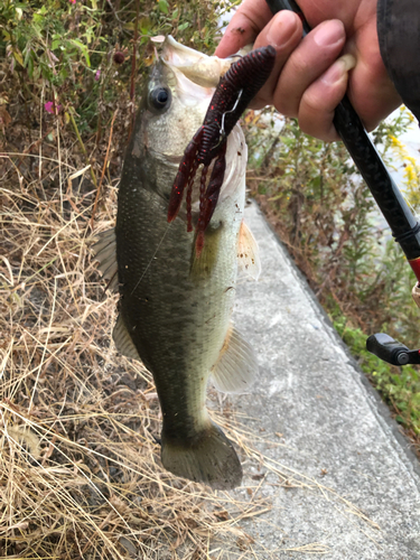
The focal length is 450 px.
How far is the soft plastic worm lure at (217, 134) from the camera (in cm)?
22.0
